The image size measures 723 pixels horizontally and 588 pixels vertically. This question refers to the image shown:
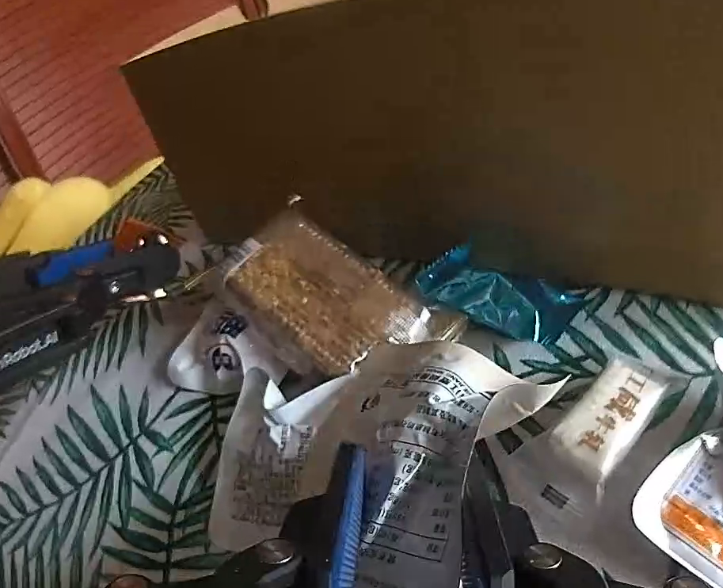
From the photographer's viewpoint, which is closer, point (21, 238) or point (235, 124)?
point (235, 124)

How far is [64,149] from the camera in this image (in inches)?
29.13

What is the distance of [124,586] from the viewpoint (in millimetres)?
65

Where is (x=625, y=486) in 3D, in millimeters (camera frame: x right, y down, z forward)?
(79, 57, 123)

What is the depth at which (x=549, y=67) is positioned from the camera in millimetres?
129

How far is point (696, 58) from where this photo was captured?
0.103 meters

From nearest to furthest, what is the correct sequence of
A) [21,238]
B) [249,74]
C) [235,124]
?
[249,74] < [235,124] < [21,238]

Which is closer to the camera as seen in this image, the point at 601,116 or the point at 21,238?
the point at 601,116

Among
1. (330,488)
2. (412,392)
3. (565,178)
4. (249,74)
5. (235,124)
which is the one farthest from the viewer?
(235,124)

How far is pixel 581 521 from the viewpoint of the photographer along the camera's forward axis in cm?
11.9

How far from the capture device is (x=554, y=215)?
0.168 metres

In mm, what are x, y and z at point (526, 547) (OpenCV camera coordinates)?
(29, 45, 75)

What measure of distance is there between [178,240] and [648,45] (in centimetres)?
28.1

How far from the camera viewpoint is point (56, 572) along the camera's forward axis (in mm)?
147

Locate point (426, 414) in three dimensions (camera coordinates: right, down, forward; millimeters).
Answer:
(16, 30, 117)

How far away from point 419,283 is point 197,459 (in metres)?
0.109

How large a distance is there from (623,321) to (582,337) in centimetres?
1.9

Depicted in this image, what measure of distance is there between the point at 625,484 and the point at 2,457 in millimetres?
290

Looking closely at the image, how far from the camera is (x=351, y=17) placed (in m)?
0.144

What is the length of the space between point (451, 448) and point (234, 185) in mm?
178

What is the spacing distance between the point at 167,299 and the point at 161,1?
91.8cm

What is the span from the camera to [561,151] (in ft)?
0.488

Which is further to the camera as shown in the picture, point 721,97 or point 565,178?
point 565,178
